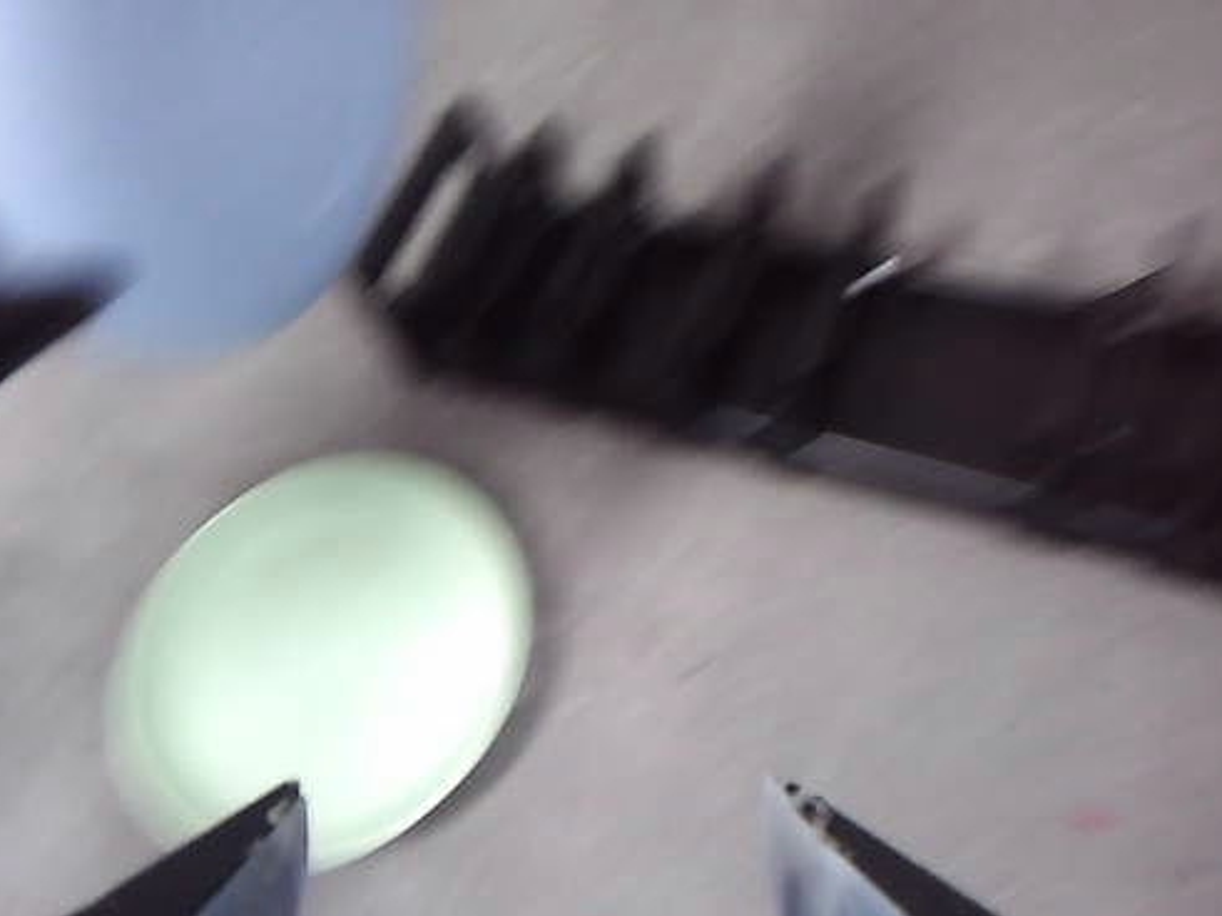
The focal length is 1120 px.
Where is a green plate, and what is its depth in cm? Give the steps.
Location: (327, 648)
Edge pixels: (150, 835), (490, 495)
Apparent span = √((490 − 150)² + (835 − 495)²) = 481 px
Actual span ≈ 22.6 cm
Distance = focal length × actual span ÷ apparent span = 1120 × 22.6 ÷ 481 = 52.6 cm
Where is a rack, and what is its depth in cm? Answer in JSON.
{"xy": [862, 349], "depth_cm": 51.3}
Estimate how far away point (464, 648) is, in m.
0.52
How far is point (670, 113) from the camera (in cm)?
61.7
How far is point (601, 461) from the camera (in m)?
0.54
